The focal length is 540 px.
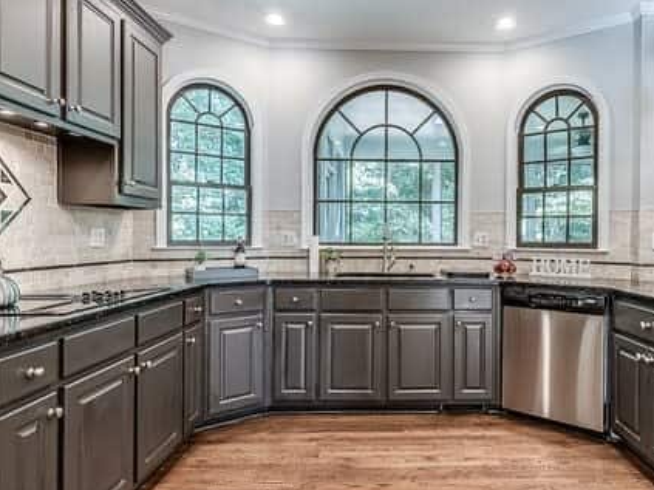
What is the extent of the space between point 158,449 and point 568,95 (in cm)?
362

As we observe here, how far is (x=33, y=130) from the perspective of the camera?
291cm

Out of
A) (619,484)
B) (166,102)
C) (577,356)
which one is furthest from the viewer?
(166,102)

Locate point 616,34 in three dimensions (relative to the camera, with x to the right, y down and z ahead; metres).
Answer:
(2.08, -1.52, 3.62)

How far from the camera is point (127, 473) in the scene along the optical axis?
248cm

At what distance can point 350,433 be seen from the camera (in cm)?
338

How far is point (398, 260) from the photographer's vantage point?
14.3ft

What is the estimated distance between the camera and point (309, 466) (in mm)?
2921

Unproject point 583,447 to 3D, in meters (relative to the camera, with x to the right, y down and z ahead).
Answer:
(1.51, 1.19, 3.00)

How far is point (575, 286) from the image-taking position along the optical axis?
3159mm

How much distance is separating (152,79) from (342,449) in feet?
8.02

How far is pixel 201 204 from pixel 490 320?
2.31 meters

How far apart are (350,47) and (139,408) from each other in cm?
310

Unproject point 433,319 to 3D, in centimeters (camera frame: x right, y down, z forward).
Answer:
(74, 51, 366)

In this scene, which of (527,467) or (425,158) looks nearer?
(527,467)

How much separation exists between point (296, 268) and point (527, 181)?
6.54ft

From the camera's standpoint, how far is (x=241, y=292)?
3610 mm

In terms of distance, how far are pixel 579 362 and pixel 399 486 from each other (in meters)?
1.40

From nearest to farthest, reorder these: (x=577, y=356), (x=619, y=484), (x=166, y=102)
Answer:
(x=619, y=484) < (x=577, y=356) < (x=166, y=102)

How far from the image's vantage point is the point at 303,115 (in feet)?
14.5

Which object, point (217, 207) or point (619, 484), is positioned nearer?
point (619, 484)

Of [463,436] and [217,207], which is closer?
[463,436]

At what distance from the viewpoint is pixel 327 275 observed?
403cm
